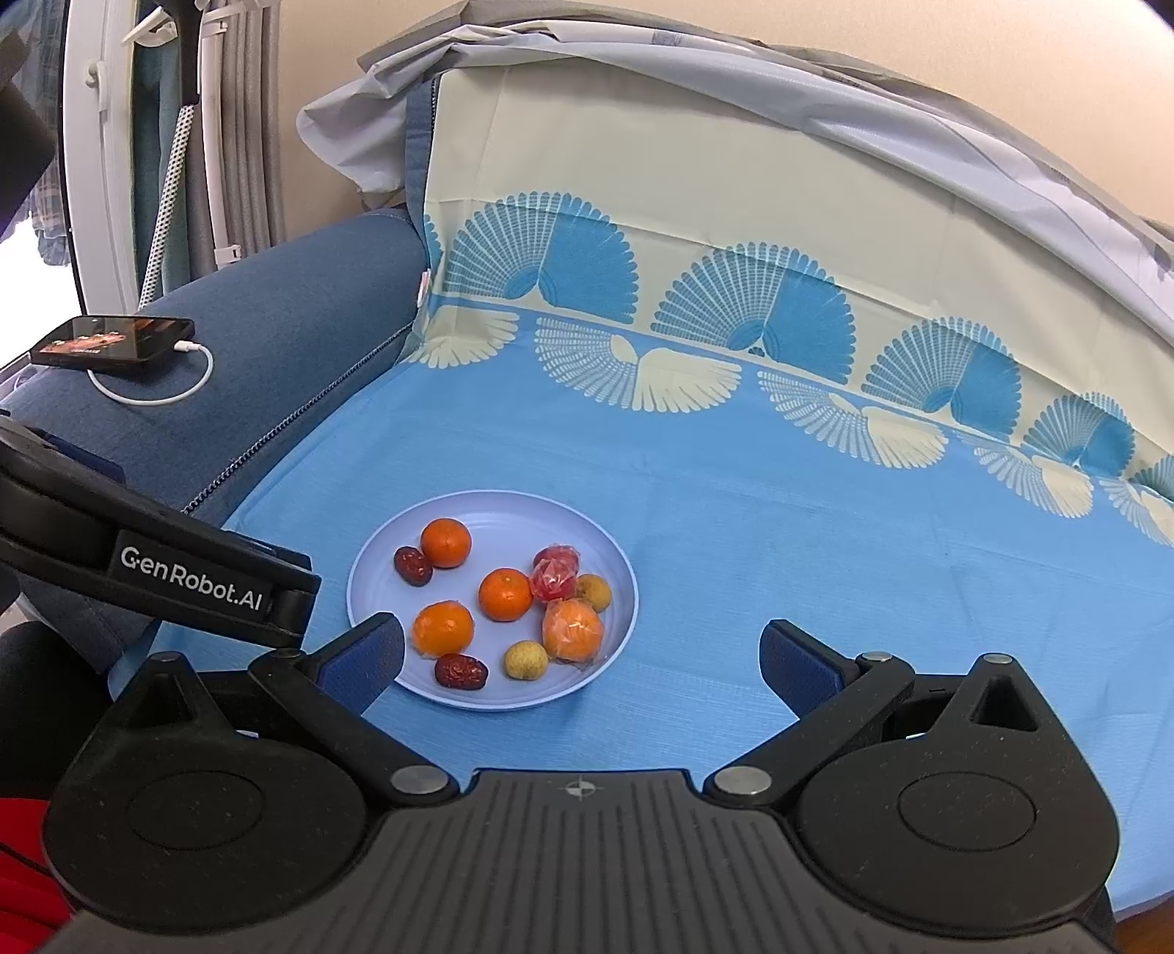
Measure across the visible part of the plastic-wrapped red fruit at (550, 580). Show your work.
Physical span: about 3.1 cm
Opposite edges: (530, 580), (575, 580)
Span in the image = 575 - 530 = 45 px
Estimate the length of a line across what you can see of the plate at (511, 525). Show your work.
Physical span: about 20.0 cm
Opposite edges: (347, 600), (637, 600)
Span in the image = 637 - 347 = 290 px
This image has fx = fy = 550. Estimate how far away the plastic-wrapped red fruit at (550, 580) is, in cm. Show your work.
Depth = focal length * physical span / span in the image = 550 * 3.1 / 45 = 37.9 cm
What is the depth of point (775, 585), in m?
0.42
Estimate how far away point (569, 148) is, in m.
0.62
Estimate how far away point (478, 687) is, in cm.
31.8
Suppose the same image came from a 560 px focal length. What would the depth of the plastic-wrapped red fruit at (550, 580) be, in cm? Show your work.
Depth = focal length * physical span / span in the image = 560 * 3.1 / 45 = 38.6 cm
